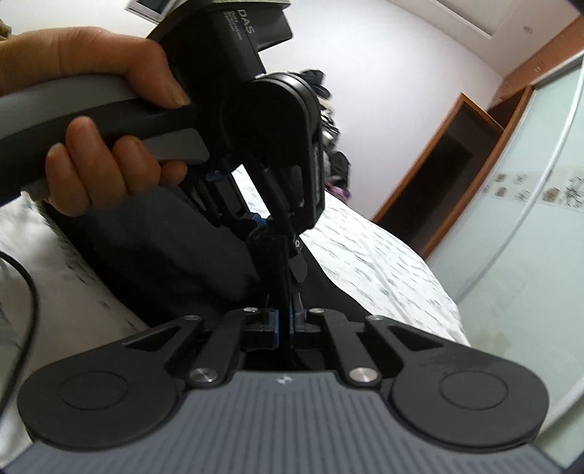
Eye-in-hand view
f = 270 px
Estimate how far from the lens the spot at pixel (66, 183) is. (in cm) 9.1 cm.
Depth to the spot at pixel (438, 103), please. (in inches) 92.6 in.
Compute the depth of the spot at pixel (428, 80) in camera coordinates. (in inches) 91.2 in.
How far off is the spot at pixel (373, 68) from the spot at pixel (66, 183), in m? 3.151 m.
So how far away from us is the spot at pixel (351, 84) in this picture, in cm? 257.3 cm.
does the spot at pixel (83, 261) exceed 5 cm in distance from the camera Yep.
